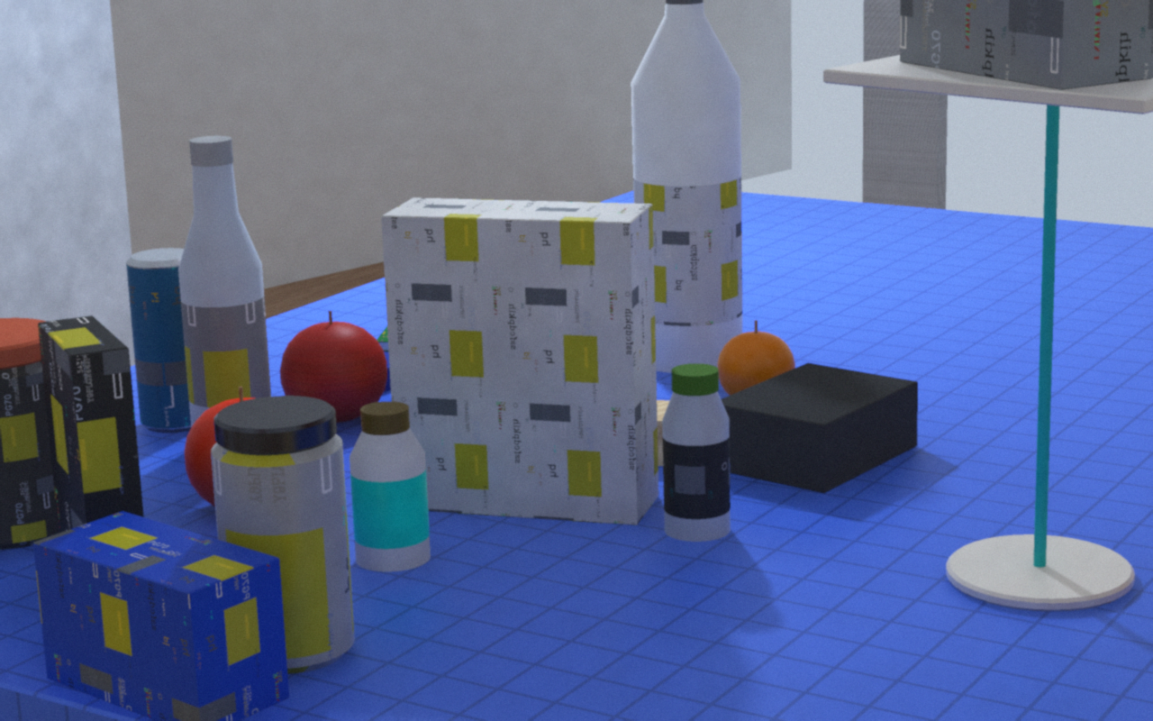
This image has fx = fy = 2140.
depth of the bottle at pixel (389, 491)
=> Approximately 4.3 feet
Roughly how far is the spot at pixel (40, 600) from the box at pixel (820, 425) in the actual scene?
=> Approximately 1.8 feet
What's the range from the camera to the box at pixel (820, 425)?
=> Approximately 4.7 feet
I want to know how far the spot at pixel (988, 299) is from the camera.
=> Approximately 6.4 feet
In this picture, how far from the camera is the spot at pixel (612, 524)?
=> Approximately 4.6 feet
